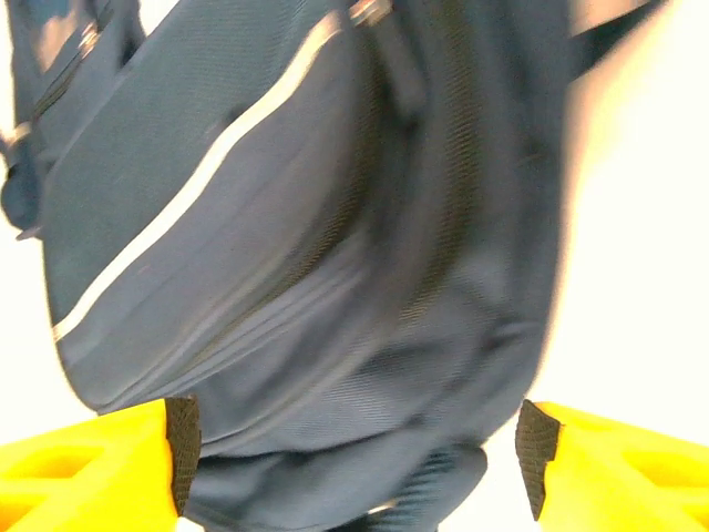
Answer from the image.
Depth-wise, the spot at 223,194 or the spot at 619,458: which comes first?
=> Pretty sure it's the spot at 619,458.
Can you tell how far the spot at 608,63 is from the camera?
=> 0.174 metres, roughly.
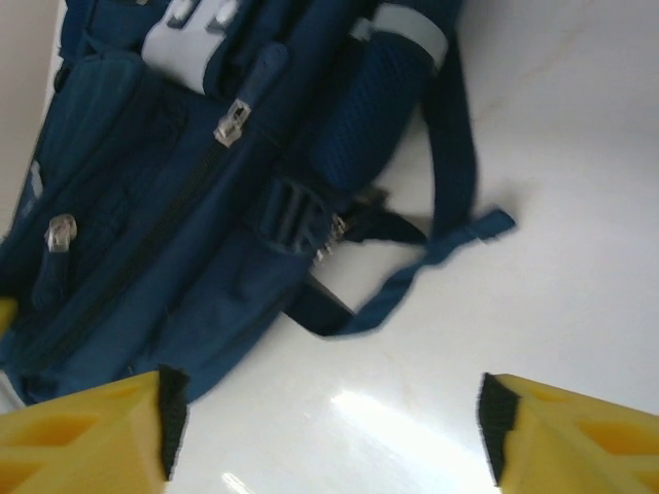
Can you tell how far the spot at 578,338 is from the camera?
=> 0.176 metres, roughly.
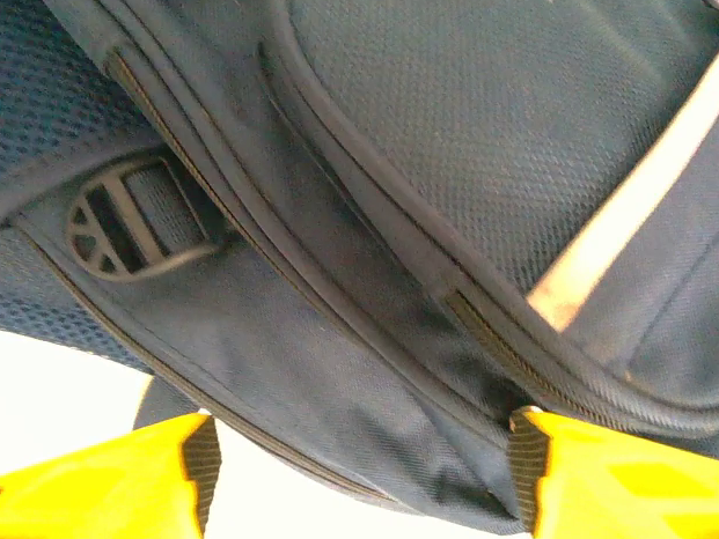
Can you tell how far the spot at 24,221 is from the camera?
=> 0.115 metres, roughly.
